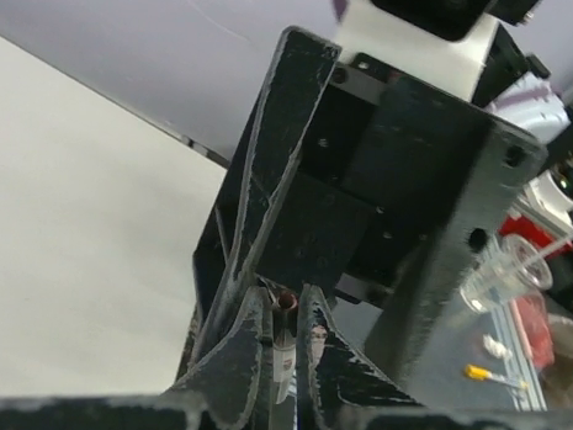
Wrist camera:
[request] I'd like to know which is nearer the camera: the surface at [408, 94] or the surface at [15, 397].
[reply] The surface at [408, 94].
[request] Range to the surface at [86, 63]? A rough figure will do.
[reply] 722 mm.
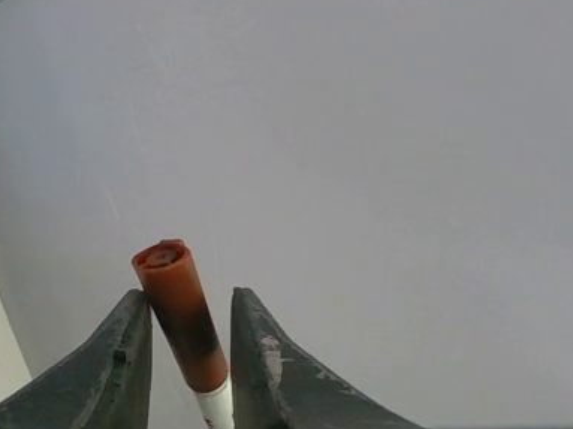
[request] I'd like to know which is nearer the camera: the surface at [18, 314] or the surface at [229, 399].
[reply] The surface at [229, 399].
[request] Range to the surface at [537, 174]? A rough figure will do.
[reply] 742 mm.
